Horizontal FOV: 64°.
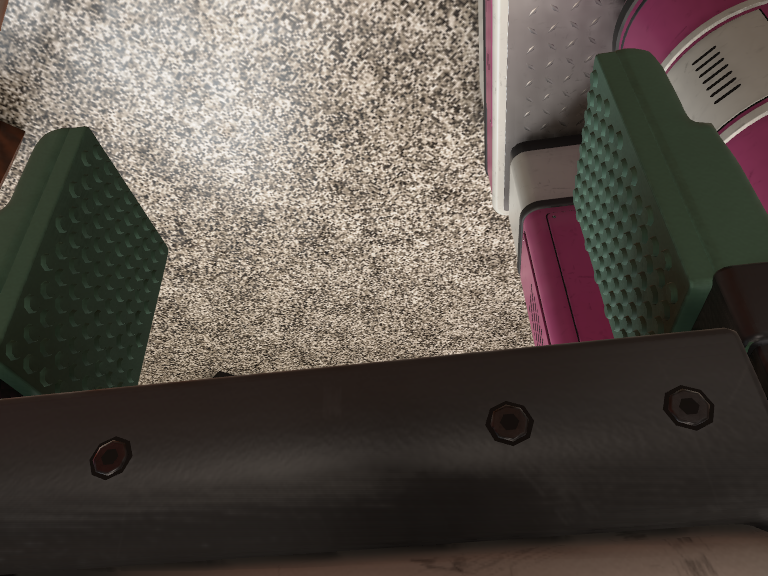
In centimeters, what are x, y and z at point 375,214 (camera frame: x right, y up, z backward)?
(-2.1, 17.7, -148.0)

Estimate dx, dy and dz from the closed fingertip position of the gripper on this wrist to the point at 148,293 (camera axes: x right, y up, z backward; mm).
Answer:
(-45, -27, -6)

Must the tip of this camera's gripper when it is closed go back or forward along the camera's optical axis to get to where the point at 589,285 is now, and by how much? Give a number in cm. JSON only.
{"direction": "forward", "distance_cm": 67.5}

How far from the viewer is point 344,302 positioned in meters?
1.768

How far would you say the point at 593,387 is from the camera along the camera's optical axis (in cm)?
6.4

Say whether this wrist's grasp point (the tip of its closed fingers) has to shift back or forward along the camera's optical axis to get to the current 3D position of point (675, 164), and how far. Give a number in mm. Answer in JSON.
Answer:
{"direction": "back", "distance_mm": 39}

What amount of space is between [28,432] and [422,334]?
6.104 feet

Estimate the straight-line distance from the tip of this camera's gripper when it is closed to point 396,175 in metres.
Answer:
1.274

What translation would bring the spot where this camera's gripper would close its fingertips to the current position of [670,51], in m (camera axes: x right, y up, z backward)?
(0.329, 0.240, -0.561)

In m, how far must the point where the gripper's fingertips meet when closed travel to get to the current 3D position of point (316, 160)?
1.244

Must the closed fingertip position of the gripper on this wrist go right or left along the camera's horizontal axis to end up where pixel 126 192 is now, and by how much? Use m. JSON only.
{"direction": "left", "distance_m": 0.047}

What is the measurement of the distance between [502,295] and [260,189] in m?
0.763

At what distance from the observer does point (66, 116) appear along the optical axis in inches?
48.21

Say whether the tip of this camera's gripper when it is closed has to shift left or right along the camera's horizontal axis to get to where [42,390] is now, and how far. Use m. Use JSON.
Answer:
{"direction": "left", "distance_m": 0.047}

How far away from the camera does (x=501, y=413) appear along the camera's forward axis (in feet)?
0.208

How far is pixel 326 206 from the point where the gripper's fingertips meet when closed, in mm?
1341

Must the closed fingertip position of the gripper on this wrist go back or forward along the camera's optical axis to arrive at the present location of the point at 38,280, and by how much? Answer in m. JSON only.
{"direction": "back", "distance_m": 0.030}

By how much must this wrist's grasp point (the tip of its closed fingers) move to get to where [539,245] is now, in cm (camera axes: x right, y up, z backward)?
(22.6, 3.4, -73.7)

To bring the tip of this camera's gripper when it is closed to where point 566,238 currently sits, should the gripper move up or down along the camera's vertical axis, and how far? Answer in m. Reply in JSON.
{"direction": "up", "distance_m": 0.043}

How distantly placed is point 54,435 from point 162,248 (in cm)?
7.8
